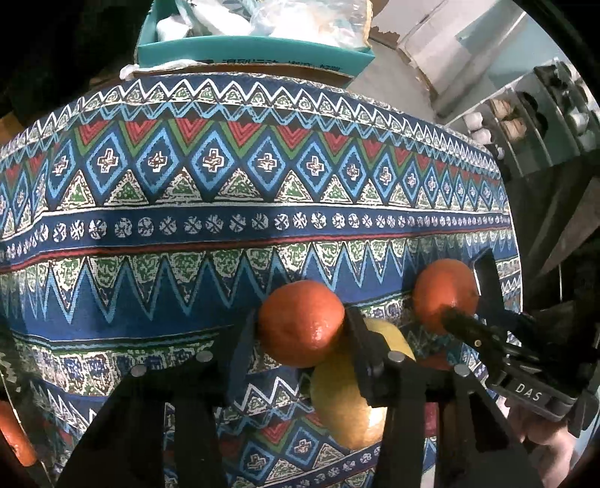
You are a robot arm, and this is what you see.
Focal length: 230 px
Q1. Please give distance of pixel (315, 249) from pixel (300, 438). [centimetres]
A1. 13.9

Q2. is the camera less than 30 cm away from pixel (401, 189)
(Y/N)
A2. Y

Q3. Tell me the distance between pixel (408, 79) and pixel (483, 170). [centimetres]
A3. 121.7

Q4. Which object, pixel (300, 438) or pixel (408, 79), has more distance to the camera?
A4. pixel (408, 79)

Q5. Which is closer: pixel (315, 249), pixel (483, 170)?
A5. pixel (315, 249)

